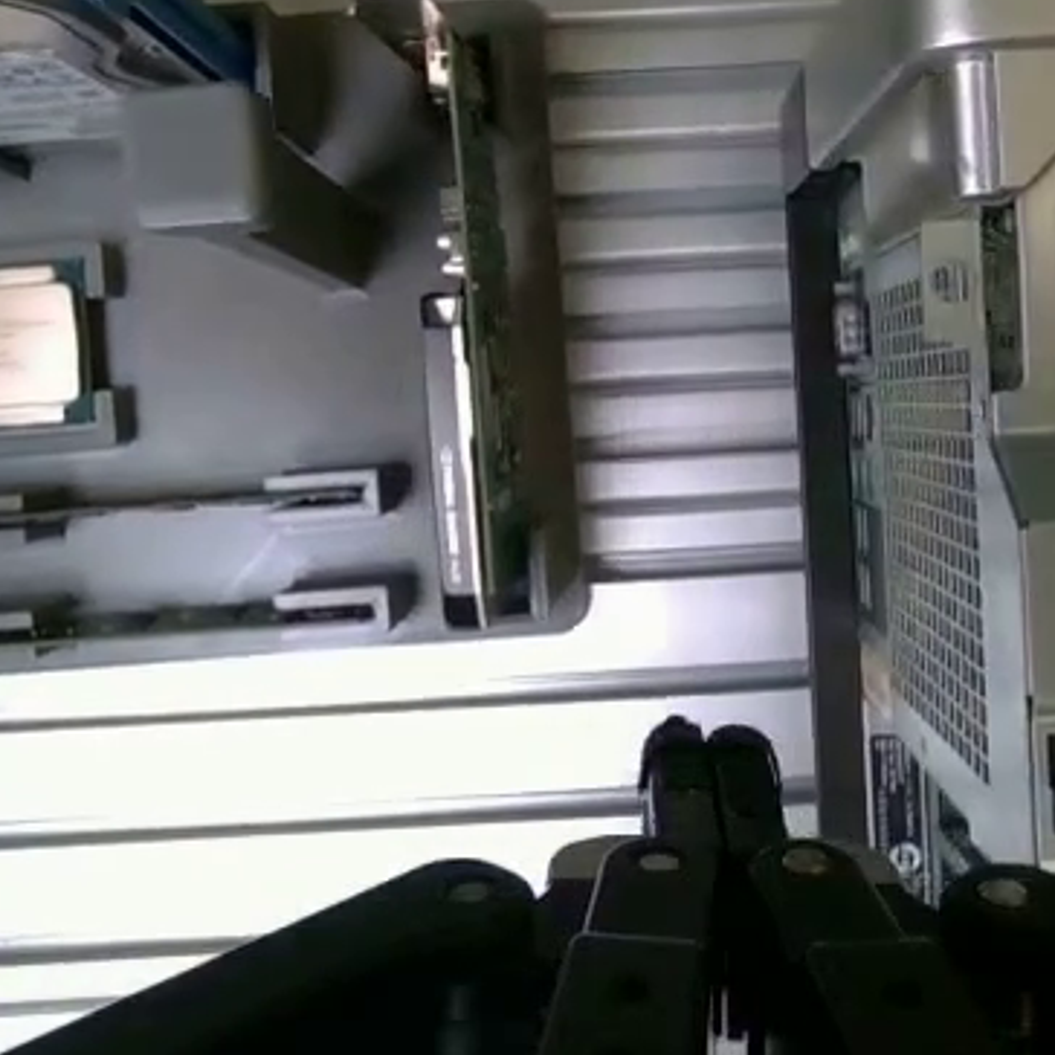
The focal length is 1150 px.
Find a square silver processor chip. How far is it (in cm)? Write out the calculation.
Location: (13, 317)
Opposite edges: (7, 267), (17, 424)
Size in the image = sqrt((17 - 7)^2 + (424 - 267)^2) = 157 px
Real size: about 4.9 cm
Distance = focal length * real size / size in the image = 1150 * 4.9 / 157 = 35.9 cm
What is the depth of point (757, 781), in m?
0.137
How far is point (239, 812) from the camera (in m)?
0.380
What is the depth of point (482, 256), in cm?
31.2
